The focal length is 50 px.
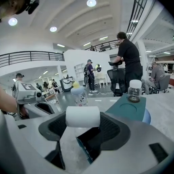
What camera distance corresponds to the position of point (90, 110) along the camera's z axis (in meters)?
0.090

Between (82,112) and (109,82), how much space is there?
12.473 ft

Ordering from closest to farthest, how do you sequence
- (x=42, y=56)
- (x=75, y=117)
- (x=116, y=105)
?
(x=75, y=117) < (x=116, y=105) < (x=42, y=56)

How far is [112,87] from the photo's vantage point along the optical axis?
5.078 ft

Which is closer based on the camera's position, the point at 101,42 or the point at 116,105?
the point at 116,105

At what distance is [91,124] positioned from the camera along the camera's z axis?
79 mm

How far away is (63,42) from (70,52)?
166.5cm

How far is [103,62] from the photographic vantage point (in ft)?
11.158

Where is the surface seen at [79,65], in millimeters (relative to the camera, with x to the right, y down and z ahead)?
(-595, -1710, 3899)

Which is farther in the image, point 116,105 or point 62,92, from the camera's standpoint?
point 62,92

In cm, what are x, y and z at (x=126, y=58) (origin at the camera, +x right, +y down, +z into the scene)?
(77.9, -55.0, 80.9)

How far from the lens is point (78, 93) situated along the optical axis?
0.916 feet

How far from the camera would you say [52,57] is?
11.074 ft

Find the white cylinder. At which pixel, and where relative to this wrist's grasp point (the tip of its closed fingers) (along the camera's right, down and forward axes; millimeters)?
(83, 116), offset (11, -1, -24)

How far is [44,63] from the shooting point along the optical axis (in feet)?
9.301

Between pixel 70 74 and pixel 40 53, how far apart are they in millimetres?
3009

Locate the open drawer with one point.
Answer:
[91, 143]

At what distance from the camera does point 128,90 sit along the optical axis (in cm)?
25.4

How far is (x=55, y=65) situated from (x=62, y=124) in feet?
15.581
